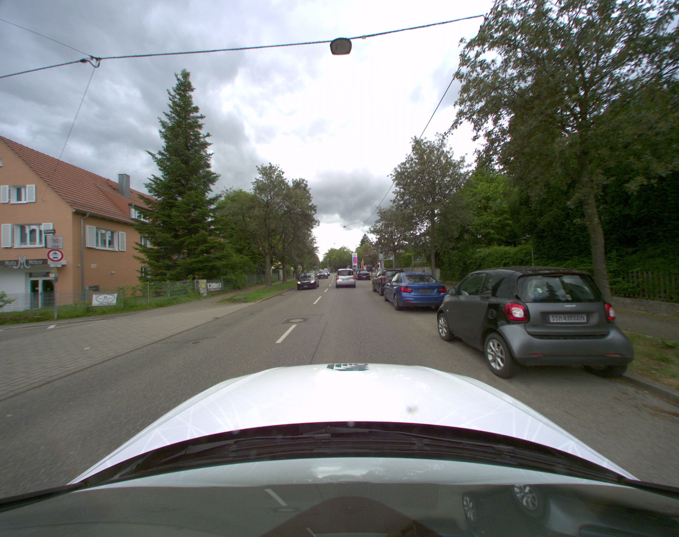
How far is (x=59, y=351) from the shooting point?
5.68m

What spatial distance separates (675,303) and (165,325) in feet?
46.7

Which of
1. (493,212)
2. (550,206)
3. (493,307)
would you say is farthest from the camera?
(493,212)

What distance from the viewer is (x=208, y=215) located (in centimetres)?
2088

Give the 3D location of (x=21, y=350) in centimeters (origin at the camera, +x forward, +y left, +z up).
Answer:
(582, 738, -189)

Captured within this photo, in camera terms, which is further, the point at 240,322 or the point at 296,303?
the point at 296,303

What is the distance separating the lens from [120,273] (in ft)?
70.5

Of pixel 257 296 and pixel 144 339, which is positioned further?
pixel 257 296

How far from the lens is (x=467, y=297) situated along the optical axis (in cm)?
455

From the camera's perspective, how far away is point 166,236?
17.5 meters

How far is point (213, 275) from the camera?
2143 cm

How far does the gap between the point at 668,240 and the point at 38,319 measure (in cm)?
2312

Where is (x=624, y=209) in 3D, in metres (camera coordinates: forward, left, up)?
(6.93, -7.66, 1.56)

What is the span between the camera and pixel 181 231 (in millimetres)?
18828

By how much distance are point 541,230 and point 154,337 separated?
1335cm

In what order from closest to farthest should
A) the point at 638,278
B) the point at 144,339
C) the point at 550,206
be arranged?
the point at 144,339
the point at 638,278
the point at 550,206

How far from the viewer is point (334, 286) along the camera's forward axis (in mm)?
22479

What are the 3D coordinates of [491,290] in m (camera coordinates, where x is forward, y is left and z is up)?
(3.89, -2.25, -0.35)

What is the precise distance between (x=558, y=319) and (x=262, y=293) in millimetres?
15876

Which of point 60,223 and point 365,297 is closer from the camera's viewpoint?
point 365,297

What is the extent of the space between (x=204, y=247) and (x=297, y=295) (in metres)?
8.07

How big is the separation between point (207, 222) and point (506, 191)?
64.0 feet

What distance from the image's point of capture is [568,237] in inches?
350
